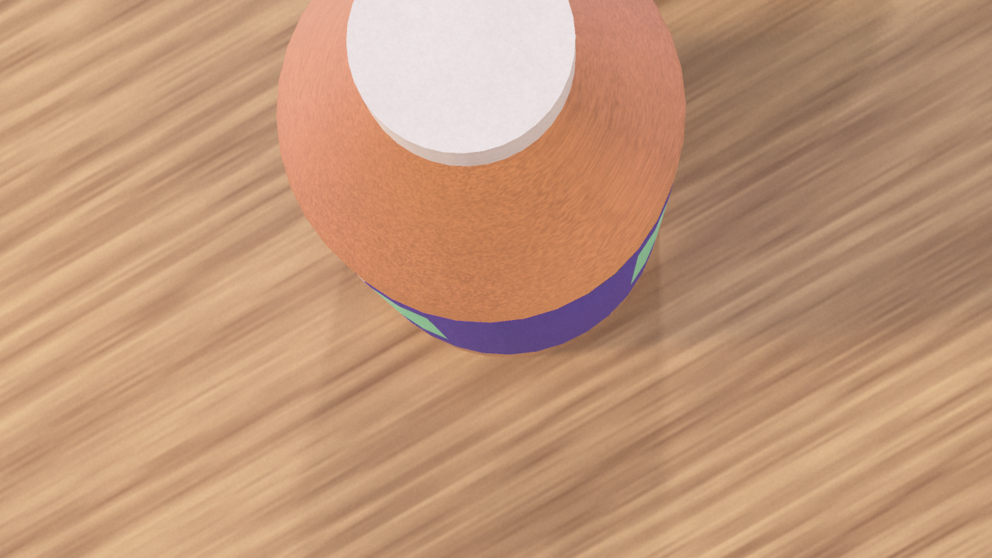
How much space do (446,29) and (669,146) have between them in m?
0.064

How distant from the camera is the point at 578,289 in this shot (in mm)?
361

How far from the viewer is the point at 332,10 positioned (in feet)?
1.154

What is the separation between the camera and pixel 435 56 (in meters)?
0.303

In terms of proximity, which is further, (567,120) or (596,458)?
(596,458)

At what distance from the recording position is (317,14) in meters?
0.357

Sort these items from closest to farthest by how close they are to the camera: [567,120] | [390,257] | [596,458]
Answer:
[567,120] < [390,257] < [596,458]

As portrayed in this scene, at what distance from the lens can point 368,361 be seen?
0.497m

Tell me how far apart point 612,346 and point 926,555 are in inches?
3.13

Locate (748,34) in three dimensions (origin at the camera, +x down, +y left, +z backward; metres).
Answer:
(-0.053, -0.054, -0.500)

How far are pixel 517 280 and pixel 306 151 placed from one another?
3.8cm

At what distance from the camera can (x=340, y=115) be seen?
338 millimetres

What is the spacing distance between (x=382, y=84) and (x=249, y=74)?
0.670 ft

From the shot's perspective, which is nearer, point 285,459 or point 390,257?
point 390,257

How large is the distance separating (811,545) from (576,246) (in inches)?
6.39

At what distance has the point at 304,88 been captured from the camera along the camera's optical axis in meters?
0.352

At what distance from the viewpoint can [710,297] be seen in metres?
0.495

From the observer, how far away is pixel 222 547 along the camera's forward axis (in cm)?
49.5

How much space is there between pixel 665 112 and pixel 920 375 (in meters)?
0.159

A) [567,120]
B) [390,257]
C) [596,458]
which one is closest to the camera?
[567,120]

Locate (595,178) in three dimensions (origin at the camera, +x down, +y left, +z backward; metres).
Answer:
(-0.015, -0.015, -0.341)

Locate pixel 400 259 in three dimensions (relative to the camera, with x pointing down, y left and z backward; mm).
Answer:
(-3, 14, -351)
